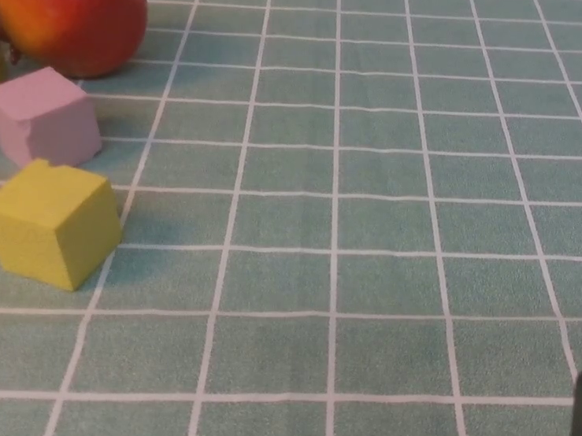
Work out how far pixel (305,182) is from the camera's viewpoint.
14.1 inches
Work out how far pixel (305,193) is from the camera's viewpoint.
13.8 inches
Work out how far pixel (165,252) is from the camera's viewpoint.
12.7 inches
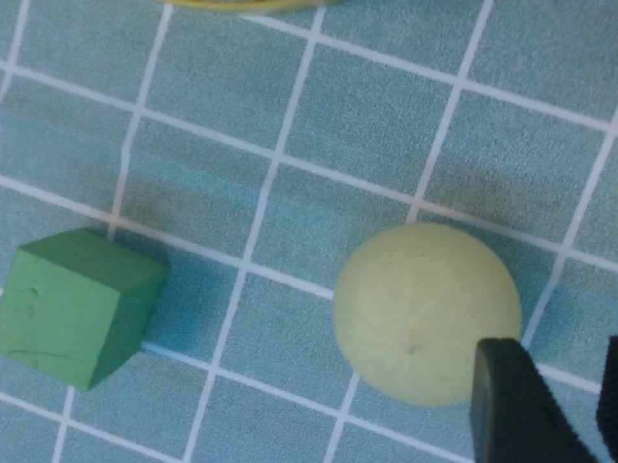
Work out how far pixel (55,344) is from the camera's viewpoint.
7.0 inches
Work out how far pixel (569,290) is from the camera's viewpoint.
7.1 inches
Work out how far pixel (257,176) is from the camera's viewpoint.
7.6 inches
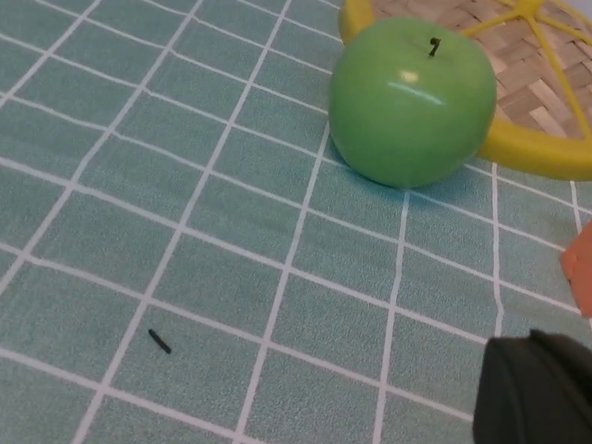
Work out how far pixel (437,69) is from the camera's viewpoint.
11.6 inches
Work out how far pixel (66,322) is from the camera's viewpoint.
9.2 inches
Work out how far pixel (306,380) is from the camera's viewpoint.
9.8 inches
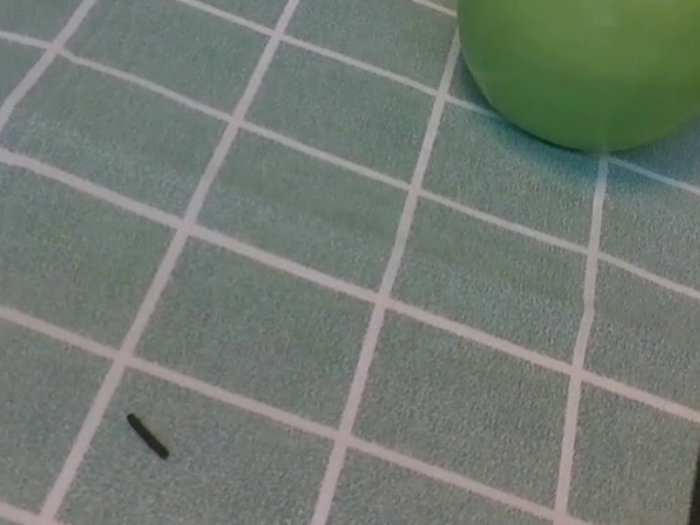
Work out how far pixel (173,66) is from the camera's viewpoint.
12.4 inches
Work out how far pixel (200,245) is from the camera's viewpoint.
10.9 inches
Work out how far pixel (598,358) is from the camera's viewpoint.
11.4 inches
